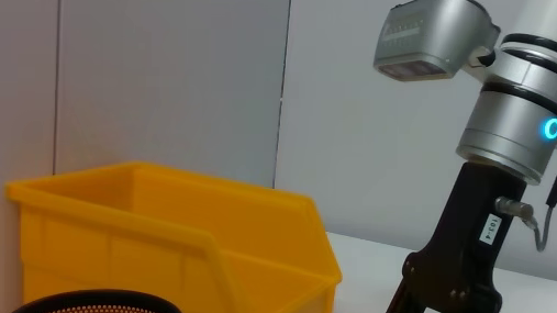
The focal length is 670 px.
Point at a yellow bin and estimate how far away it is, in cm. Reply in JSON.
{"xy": [237, 253], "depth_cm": 56.9}
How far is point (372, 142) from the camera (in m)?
0.876
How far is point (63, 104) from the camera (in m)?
0.534
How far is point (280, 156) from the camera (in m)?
0.915
